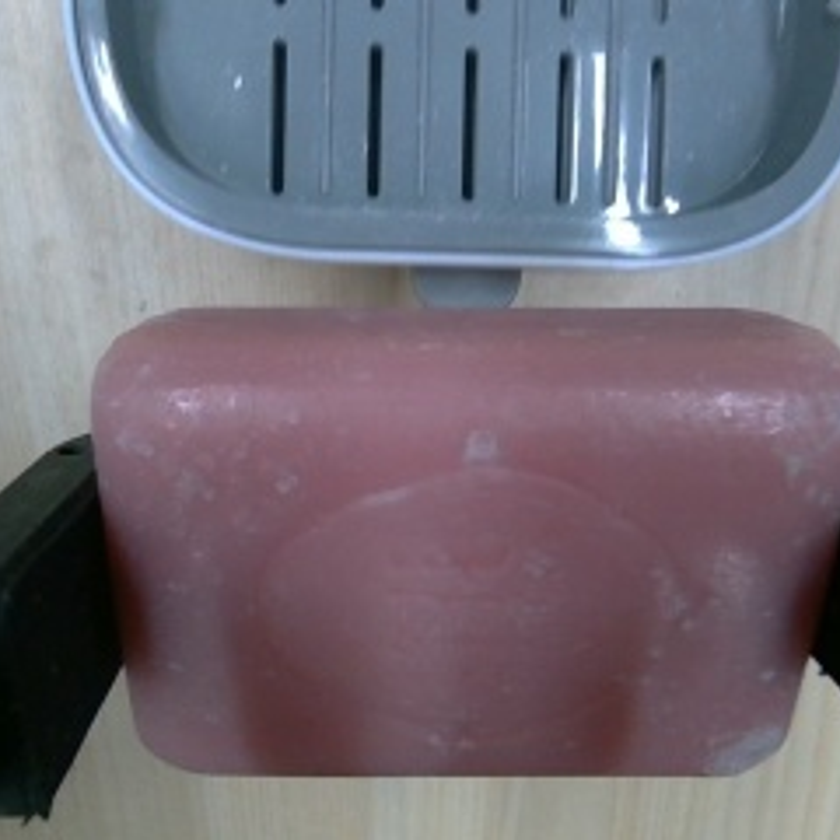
Measure longest side of the pink soap bar.
Answer:
~0.069 m.
Give me the width of the pink soap bar, please.
Answer:
~0.046 m.
Tell me the distance between the camera and the grey plastic soap dish.
Answer:
~0.129 m.
